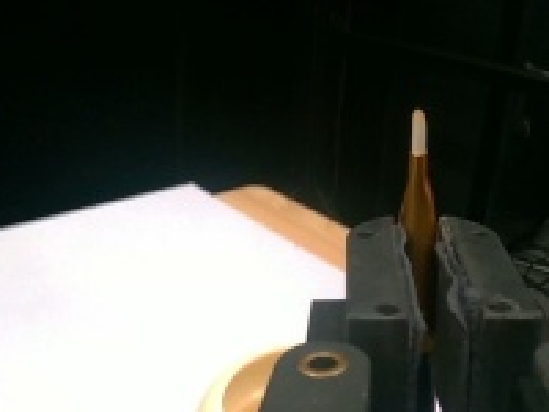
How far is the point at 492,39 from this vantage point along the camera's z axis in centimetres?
146.5

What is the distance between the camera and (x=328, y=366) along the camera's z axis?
7.0 centimetres

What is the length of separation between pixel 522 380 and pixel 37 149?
1.361 metres

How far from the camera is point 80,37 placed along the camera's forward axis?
4.260 feet

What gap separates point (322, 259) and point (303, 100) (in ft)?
3.276

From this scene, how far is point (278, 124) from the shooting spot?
5.654ft

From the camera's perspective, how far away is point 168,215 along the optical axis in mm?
676

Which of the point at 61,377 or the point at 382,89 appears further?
the point at 382,89

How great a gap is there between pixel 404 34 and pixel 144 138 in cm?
74.4

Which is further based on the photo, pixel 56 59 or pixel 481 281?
pixel 56 59

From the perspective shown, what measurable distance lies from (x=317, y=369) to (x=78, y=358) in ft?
1.385

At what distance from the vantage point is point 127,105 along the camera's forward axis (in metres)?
1.419

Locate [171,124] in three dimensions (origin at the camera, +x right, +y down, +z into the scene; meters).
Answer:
(-0.241, -0.194, 1.507)

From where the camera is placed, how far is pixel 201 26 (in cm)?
145.8

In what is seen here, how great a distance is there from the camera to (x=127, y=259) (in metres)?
0.585

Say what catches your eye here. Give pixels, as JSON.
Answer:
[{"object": "stick", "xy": [418, 210]}]

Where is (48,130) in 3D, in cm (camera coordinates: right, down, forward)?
(-45.8, -15.4, 132.2)

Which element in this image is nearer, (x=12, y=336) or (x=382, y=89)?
(x=12, y=336)
